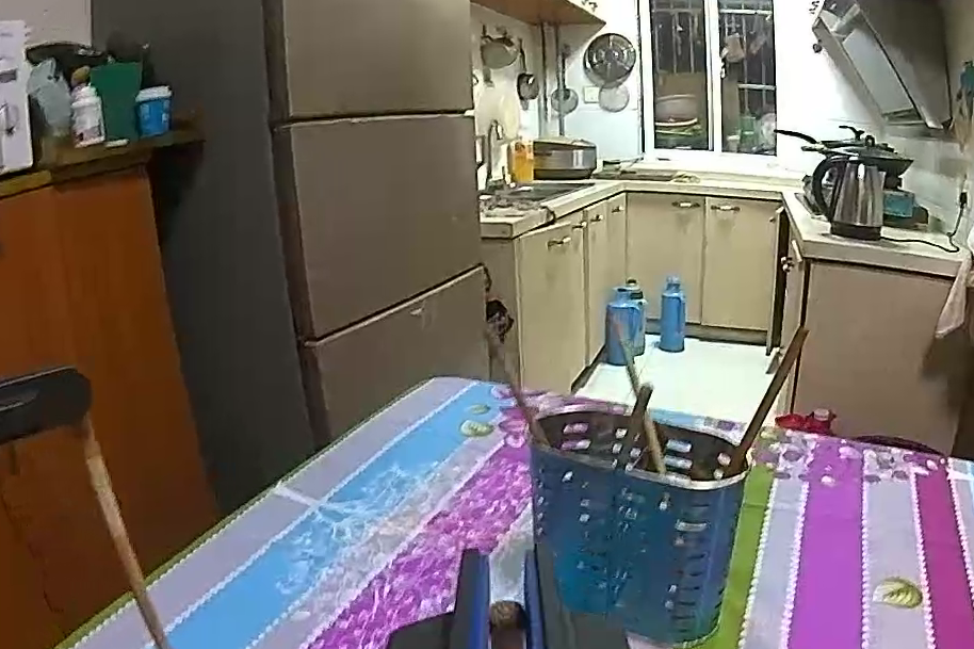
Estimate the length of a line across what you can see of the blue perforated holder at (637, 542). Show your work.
Actual size ≈ 13.8 cm
Opposite edges: (533, 507), (731, 546)
Size in pixels = √((731 - 533)² + (546 - 507)²) = 202 px
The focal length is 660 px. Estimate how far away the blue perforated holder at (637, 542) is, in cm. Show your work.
Distance from the camera = focal length · actual size / size in pixels = 660 · 13.8 / 202 = 45.1 cm
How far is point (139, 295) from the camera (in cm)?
94.5
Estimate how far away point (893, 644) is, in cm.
41.1
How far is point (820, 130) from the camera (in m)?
2.942
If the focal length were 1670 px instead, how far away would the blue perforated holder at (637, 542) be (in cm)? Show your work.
Distance from the camera = focal length · actual size / size in pixels = 1670 · 13.8 / 202 = 114.1 cm
